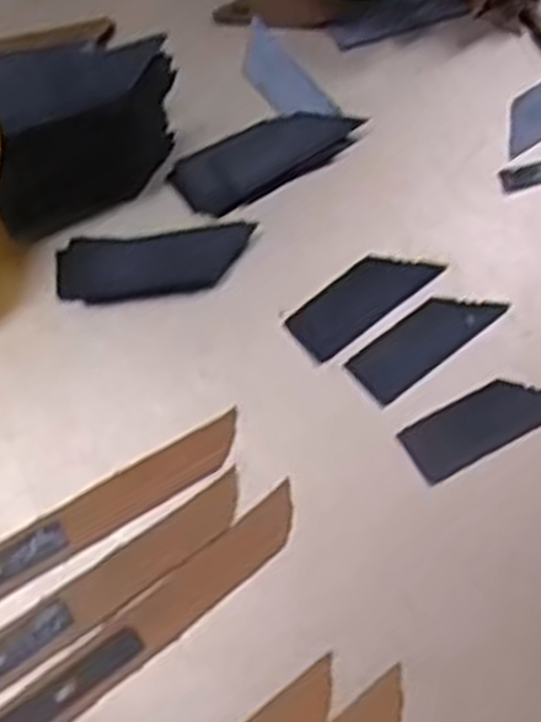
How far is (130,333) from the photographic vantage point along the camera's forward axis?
1.216ft

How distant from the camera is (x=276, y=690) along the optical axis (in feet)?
1.059

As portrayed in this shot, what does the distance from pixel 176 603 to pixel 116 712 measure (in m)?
0.038

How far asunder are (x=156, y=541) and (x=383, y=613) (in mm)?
79

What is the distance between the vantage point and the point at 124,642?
324 mm

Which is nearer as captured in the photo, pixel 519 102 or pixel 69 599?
pixel 69 599

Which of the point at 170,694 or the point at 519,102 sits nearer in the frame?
the point at 170,694

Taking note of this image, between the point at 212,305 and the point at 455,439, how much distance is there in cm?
10.4

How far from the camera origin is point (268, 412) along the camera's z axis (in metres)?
0.359

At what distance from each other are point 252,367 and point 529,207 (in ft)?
0.449

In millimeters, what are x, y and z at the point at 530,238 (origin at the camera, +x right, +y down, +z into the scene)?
(106, -50, 399)

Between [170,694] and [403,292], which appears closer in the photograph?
[170,694]

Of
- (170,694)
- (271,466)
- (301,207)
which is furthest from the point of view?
(301,207)

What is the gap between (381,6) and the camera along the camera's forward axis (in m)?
0.441

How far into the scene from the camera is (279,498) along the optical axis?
1.138 feet

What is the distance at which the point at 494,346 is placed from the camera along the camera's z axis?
14.74 inches

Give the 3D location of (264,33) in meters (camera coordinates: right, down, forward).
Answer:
(-0.002, -0.148, 0.436)

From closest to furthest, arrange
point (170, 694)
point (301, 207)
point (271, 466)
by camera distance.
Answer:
point (170, 694) → point (271, 466) → point (301, 207)

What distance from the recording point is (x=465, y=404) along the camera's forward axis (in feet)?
1.202

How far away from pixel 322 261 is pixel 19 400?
4.98 inches

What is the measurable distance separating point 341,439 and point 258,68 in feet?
0.575

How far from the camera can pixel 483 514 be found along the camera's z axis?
1.147 feet

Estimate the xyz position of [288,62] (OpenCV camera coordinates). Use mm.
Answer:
(8, -132, 429)
